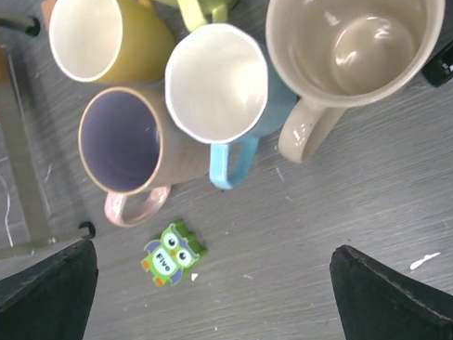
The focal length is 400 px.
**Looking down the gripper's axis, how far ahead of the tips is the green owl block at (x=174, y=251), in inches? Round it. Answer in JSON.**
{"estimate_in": 6}

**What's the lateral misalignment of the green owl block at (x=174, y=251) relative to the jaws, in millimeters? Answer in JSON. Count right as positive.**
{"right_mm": -46}

